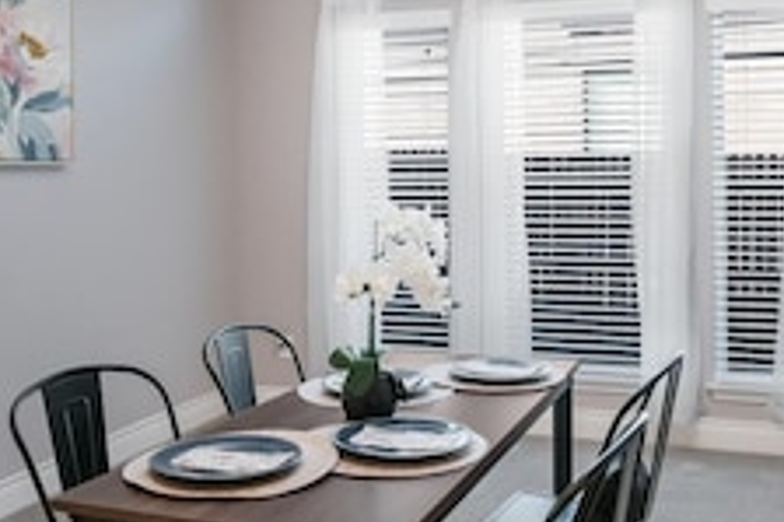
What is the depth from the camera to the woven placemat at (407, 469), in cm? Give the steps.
Edges: (335, 475), (486, 449)
Physical size across the view ≈ 29.2 cm
Apparent size = sqrt((486 - 335)^2 + (475 - 449)^2) = 153 px
Focal length ≈ 990 px
Depth = focal length * physical size / apparent size = 990 * 29.2 / 153 = 188.9 cm
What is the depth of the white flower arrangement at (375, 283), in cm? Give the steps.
Edges: (389, 205), (376, 374)
Physical size across the view ≈ 38.5 cm
Apparent size = sqrt((389 - 376)^2 + (374 - 205)^2) = 169 px
Depth = focal length * physical size / apparent size = 990 * 38.5 / 169 = 225.5 cm
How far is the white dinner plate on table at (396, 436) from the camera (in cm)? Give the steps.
Edges: (336, 437), (473, 442)
Physical size across the view ≈ 28.1 cm
Apparent size = sqrt((473 - 336)^2 + (442 - 437)^2) = 137 px
Depth = focal length * physical size / apparent size = 990 * 28.1 / 137 = 203.1 cm
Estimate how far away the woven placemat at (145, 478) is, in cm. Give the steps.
Edges: (119, 471), (340, 461)
Physical size across the view ≈ 39.8 cm
Apparent size = sqrt((340 - 119)^2 + (471 - 461)^2) = 221 px
Depth = focal length * physical size / apparent size = 990 * 39.8 / 221 = 178.3 cm
